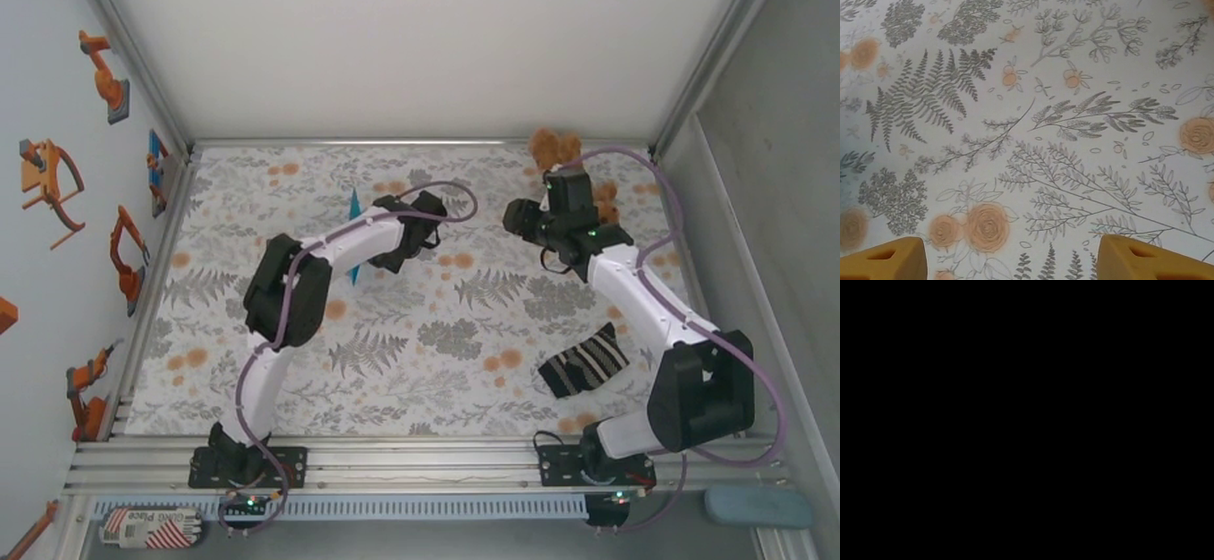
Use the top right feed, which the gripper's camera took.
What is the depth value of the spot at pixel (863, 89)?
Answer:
From the lens, the spot at pixel (863, 89) is about 38cm away.
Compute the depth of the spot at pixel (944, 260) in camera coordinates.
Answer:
The z-distance from the camera to the spot at pixel (944, 260) is 29cm.
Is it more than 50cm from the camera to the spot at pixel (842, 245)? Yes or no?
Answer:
no
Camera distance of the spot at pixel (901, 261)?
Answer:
In camera coordinates, the spot at pixel (901, 261) has a depth of 8cm.
